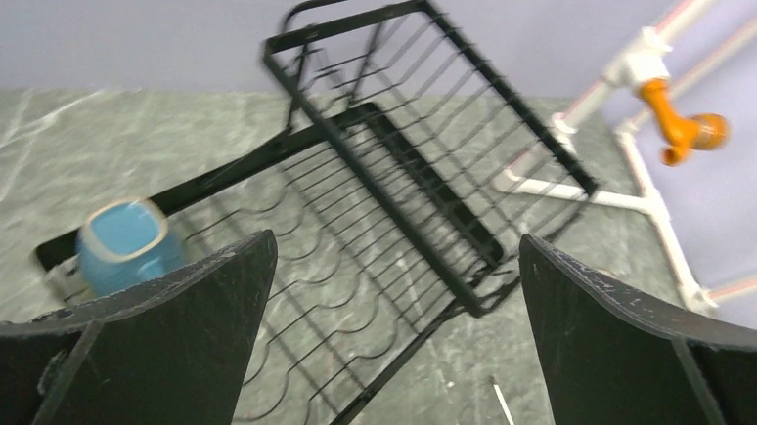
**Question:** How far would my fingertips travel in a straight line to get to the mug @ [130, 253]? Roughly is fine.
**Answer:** Approx. 11 inches

